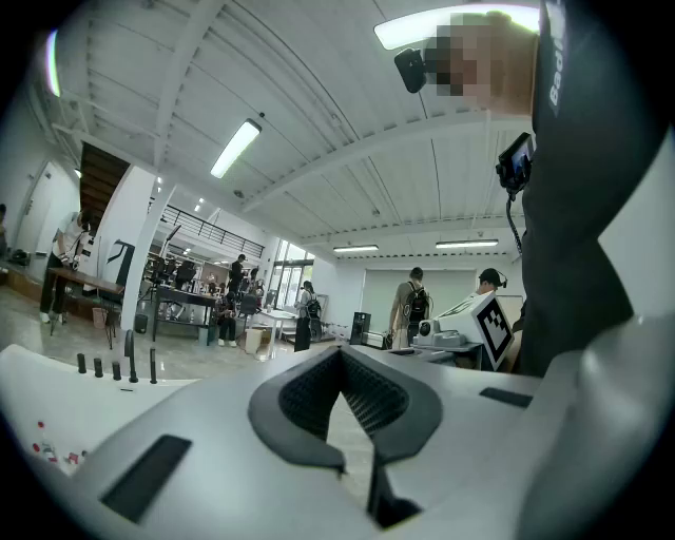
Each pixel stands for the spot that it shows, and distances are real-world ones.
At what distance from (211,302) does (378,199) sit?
335.1 centimetres

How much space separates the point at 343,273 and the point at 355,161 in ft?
13.554

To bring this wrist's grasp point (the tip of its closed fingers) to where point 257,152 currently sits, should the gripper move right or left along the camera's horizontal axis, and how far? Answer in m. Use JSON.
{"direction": "left", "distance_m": 1.080}

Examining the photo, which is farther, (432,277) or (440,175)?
(432,277)

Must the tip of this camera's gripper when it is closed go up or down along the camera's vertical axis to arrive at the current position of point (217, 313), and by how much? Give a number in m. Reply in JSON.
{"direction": "down", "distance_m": 0.835}

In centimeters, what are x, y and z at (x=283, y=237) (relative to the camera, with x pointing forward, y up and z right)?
(405.2, 84.1, -143.2)

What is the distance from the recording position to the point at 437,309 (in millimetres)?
4046

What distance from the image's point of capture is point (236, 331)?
2903 mm

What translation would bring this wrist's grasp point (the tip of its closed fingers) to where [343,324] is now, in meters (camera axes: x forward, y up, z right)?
(5.083, -1.795, 0.193)

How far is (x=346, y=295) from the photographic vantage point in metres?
5.362

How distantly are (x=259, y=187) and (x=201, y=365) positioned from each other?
9.679 ft

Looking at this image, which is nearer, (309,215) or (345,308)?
(309,215)

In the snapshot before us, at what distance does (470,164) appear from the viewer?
1331mm

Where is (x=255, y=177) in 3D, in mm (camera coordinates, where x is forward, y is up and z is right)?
(2245, 1514, -1341)

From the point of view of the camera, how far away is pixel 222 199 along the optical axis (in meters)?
2.695

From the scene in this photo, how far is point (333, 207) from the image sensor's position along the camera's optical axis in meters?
2.857

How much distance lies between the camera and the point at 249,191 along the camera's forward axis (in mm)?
2626

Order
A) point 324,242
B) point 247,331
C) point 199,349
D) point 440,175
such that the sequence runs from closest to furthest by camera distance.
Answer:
point 440,175, point 199,349, point 247,331, point 324,242

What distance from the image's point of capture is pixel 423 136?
1.108 meters

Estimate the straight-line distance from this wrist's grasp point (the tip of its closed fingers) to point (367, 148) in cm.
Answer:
186.0

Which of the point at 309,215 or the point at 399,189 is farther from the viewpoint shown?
the point at 309,215

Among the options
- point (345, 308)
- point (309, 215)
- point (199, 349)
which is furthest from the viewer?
point (345, 308)

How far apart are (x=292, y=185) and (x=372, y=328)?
15.102 feet

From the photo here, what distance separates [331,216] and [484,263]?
4.264 meters

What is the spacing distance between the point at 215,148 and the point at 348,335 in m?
5.604

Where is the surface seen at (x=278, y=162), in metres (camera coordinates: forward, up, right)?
(1.921, 1.500, -0.818)

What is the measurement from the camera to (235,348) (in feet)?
8.376
